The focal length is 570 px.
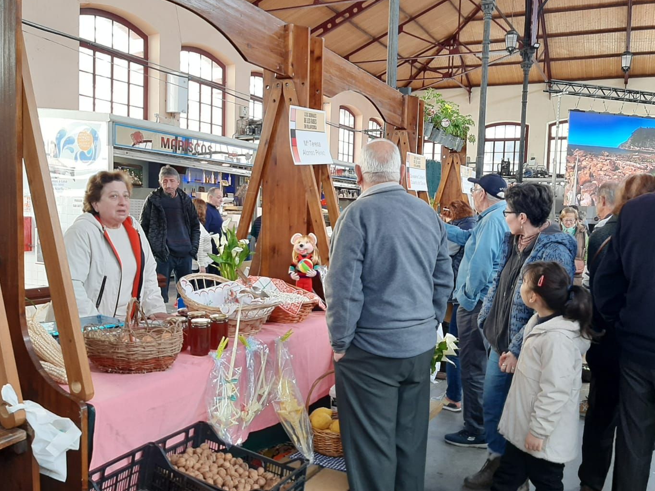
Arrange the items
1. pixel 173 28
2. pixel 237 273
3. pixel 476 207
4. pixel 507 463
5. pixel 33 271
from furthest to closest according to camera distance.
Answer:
pixel 173 28
pixel 33 271
pixel 476 207
pixel 237 273
pixel 507 463

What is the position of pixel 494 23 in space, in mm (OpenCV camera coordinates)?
(5250, -7009, 18078)

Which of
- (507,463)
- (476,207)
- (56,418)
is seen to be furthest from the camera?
(476,207)

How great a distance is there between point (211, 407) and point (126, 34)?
37.9ft

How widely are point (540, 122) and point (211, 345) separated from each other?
65.9 ft

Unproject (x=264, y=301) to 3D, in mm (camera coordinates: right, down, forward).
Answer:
(-296, 264, 2724)

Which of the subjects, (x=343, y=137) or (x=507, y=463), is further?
(x=343, y=137)

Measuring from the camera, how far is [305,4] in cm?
1398

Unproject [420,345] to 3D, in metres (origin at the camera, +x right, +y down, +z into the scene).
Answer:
(0.37, 0.39, 2.25)

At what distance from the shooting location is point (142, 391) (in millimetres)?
1933

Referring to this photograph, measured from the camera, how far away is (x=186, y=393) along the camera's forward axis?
2154 mm

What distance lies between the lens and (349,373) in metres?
2.23

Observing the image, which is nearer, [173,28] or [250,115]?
[173,28]

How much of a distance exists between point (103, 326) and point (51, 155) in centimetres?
604

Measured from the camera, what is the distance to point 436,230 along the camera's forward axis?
2.35m

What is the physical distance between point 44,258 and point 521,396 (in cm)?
188

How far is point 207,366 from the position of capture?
7.41 ft

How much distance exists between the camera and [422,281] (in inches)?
89.4

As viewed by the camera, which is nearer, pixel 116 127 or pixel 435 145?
pixel 116 127

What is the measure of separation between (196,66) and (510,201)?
12.4 metres

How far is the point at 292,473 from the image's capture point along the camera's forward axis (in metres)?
2.10

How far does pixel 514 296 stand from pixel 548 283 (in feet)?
1.00

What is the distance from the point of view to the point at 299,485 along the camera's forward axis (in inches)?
84.5
